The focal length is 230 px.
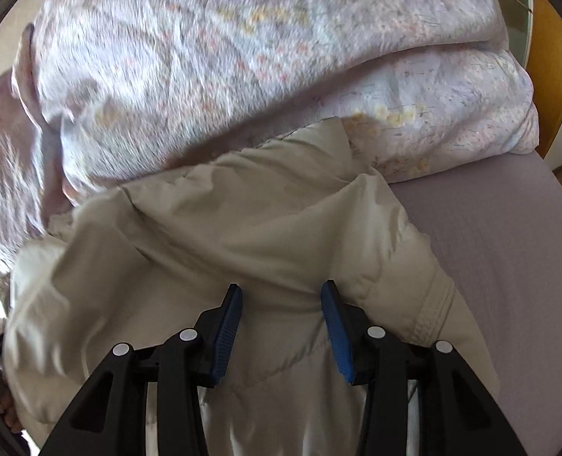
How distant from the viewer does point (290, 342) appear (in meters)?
0.124

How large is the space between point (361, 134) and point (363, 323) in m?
0.169

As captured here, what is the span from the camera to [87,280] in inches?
5.08

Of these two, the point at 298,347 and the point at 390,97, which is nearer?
the point at 298,347

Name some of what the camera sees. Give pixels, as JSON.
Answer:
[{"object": "ribbed cuff", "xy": [434, 310]}, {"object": "wooden headboard", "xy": [553, 59]}, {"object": "mauve bed sheet", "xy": [504, 250]}]

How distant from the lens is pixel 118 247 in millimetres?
145

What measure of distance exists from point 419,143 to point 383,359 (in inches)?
8.40

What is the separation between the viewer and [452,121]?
18.0 cm

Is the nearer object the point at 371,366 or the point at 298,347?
the point at 371,366

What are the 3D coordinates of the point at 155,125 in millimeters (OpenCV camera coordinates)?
(-114, -94, 178)

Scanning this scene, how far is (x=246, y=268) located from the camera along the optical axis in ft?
0.404

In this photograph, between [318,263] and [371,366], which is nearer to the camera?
[371,366]

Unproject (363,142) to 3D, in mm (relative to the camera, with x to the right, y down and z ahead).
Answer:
(75, -79, 196)

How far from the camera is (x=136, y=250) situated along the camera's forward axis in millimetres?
145

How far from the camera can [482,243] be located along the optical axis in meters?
0.168

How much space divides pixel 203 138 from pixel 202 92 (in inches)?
1.67

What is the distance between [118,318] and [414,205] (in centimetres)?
27.8

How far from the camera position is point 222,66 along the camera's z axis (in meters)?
0.148
